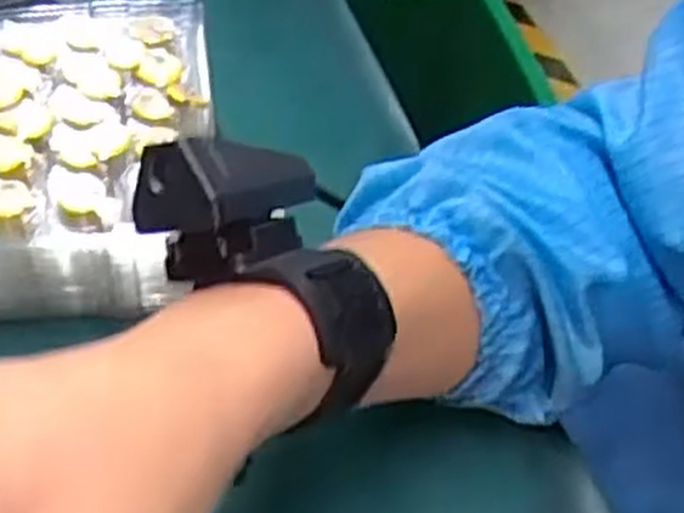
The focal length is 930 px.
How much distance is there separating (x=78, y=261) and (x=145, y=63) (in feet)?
0.336

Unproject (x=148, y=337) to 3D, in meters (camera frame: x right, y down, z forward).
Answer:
(-0.053, 0.022, 0.254)

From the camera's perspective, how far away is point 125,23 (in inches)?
16.85

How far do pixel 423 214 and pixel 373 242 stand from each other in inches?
0.84

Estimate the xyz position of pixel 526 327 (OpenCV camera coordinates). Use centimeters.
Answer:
(6.1, 2.4, 34.8)

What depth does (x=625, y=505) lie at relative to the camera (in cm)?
55.6

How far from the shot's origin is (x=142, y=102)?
395 millimetres

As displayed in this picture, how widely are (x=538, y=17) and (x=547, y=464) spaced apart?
4.804ft

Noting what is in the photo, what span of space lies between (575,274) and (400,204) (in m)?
0.062

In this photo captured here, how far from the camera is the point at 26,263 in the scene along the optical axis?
0.358m

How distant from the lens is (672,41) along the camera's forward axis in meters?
0.377

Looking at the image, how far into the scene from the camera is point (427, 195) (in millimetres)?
342

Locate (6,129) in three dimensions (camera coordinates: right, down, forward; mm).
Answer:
(-144, -55, 382)

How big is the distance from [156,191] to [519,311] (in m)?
0.138

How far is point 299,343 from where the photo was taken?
0.267 meters

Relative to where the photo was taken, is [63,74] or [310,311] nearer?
[310,311]

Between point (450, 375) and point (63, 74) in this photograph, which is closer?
point (450, 375)

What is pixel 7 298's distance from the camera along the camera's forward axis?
1.222ft

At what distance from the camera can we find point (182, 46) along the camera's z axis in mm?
424

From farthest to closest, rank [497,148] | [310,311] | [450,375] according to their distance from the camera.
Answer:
[497,148] → [450,375] → [310,311]

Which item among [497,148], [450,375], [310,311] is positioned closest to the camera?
[310,311]

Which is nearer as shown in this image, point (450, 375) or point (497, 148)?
point (450, 375)

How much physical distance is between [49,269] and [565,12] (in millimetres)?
1537
